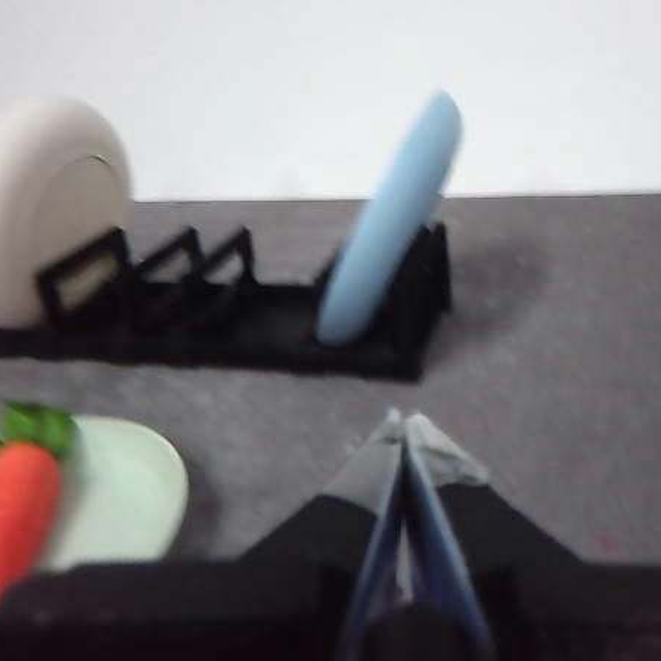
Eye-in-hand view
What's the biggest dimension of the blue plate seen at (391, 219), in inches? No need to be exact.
I'd say 7 in.

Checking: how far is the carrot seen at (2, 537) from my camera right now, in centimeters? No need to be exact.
Its depth is about 33 cm.

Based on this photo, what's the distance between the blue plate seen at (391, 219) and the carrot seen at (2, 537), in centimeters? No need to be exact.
That's roughly 26 cm.

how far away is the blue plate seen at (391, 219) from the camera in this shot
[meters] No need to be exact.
Looks like 0.39 m.

